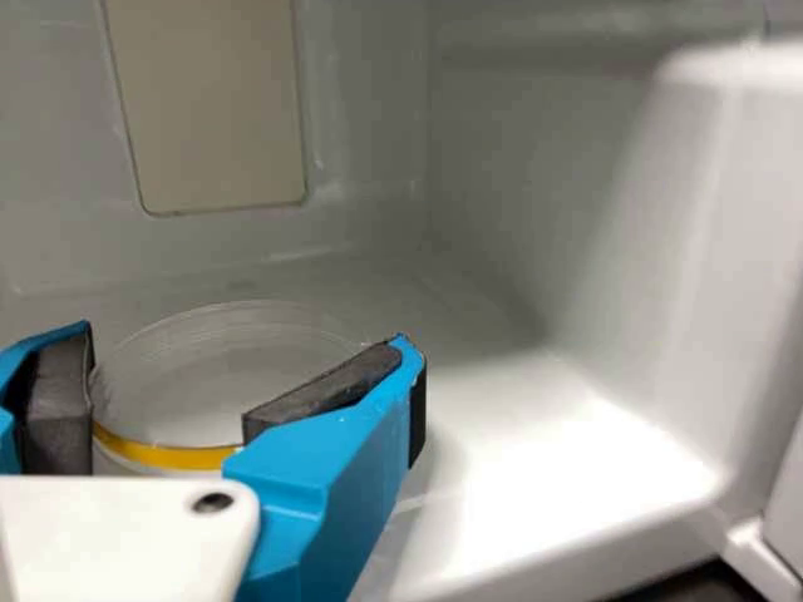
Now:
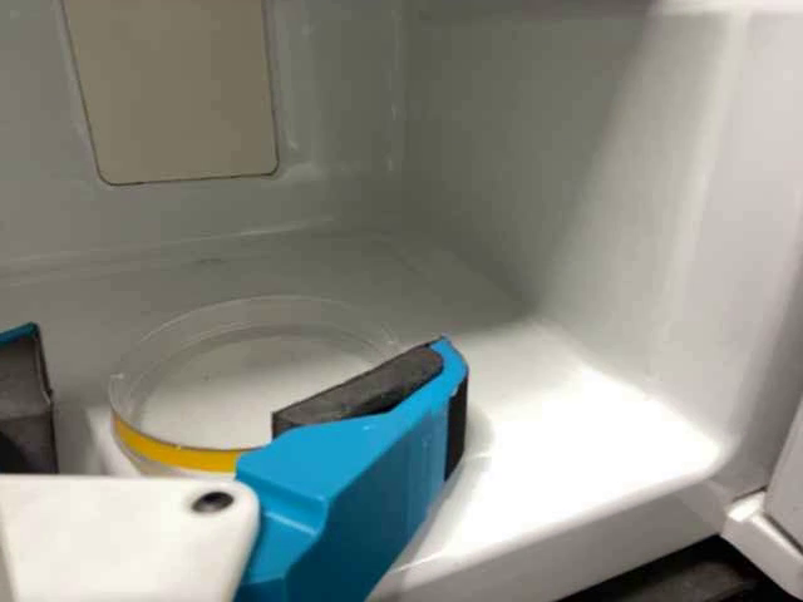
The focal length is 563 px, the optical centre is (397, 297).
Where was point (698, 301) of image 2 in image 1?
[698, 337]
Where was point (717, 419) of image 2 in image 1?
[716, 448]
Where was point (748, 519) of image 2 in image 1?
[746, 543]
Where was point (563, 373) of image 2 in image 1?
[574, 399]
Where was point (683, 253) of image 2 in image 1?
[685, 292]
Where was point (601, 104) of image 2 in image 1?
[610, 151]
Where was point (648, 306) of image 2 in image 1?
[653, 340]
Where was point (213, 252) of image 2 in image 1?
[244, 276]
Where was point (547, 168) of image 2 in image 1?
[560, 206]
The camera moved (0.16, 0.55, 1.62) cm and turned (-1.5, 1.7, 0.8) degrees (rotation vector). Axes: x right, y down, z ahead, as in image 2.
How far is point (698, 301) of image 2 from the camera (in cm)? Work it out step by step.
Match in image 1: (698, 337)
Lens distortion: small
With the camera's turn undone = (698, 337) rotated by (1.5, -1.7, -0.8) degrees = (677, 318)
Shift in x = 677 - 698 = -21 px
Pixels from centre = 677 - 397 = 280 px
Depth = (focal length * move right - pixels from centre * move ahead) / shift = (563 * 0.16 - 280 * 1.62) / (-21) = (90.08 - 453.6) / (-21) = -363.52 / (-21) = 17.3 cm
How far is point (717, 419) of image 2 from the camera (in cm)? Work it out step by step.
Match in image 1: (716, 448)
Lens distortion: small
With the camera's turn undone = (716, 448) rotated by (1.5, -1.7, -0.8) degrees = (694, 426)
Shift in x = 694 - 717 = -23 px
Pixels from centre = 694 - 397 = 297 px
Depth = (focal length * move right - pixels from centre * move ahead) / shift = (563 * 0.16 - 297 * 1.62) / (-23) = (90.08 - 481.14) / (-23) = -391.06 / (-23) = 17.0 cm
